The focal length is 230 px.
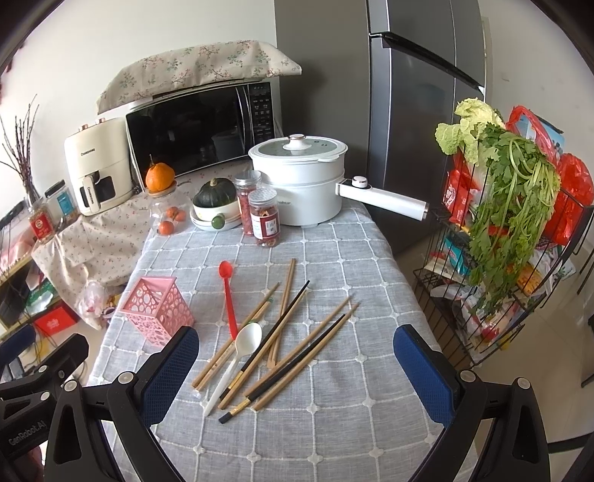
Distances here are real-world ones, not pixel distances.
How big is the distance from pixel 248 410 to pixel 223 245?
368 millimetres

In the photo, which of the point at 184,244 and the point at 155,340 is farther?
the point at 184,244

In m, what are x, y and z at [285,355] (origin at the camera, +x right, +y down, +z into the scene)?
(-0.017, 0.161, 0.304)

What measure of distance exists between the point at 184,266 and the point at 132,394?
45.3 cm

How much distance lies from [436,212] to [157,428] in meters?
0.615

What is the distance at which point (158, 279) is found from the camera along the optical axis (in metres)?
0.303

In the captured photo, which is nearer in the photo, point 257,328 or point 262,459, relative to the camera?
point 262,459

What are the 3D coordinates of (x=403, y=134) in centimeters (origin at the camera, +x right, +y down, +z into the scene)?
(29.7, -30.7, 56.5)

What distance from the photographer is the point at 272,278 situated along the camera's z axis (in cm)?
42.9

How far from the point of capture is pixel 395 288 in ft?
1.274

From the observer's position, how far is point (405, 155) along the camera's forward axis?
0.612 meters

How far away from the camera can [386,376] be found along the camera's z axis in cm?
25.8

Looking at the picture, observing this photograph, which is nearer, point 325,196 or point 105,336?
point 105,336

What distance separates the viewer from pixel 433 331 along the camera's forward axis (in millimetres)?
483

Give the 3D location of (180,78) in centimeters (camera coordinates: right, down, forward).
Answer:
(-30.2, -43.8, 45.3)

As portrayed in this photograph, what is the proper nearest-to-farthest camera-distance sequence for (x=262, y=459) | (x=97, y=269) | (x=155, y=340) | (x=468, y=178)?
(x=262, y=459), (x=155, y=340), (x=468, y=178), (x=97, y=269)

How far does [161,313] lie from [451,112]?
102.6cm

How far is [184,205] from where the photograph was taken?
1.950 feet

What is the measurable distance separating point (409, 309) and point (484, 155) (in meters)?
0.286

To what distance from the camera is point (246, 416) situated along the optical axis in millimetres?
227

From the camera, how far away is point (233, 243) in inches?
20.53

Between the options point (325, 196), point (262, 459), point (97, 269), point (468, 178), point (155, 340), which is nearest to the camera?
point (262, 459)

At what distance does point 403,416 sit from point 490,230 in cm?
26.5
